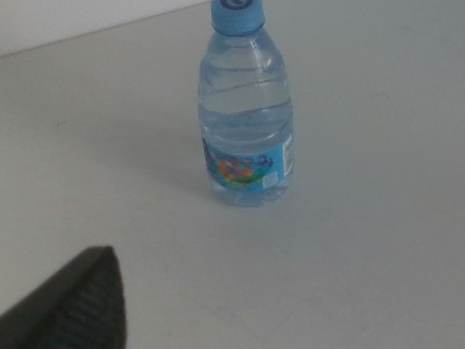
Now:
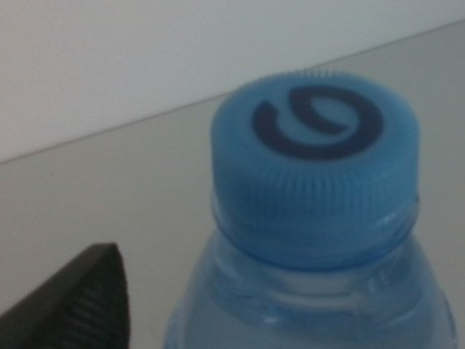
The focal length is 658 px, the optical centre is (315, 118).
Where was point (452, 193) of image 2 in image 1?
[358, 50]
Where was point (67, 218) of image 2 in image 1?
[158, 56]
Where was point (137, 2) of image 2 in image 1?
out of view
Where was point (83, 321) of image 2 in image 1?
on the gripper
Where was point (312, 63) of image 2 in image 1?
out of view
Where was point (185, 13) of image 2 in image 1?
out of view
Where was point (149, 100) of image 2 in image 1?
out of view
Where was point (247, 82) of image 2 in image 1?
out of view
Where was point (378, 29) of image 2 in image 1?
out of view
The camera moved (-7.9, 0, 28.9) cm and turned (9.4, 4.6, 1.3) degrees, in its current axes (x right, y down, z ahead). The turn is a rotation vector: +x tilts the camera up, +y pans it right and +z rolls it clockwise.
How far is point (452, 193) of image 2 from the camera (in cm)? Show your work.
Same point in image 1: (358, 50)
Lens distortion: small
With the camera's turn undone = (358, 50) rotated by (-9.4, -4.6, -1.3) degrees = (305, 158)
Parallax in x = 305 - 452 = -147 px
Pixels from centre = 305 - 315 = -10 px
Depth = (focal length × move right - pixels from centre × move ahead) / parallax = (658 × (-7.9) - (-10) × 28.9) / (-147) = (-5198.2 - (-289)) / (-147) = -4909.2 / (-147) = 33.4 cm
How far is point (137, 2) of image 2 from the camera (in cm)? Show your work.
Same point in image 1: out of view, so can't triangulate
Depth ≈ 33.7 cm
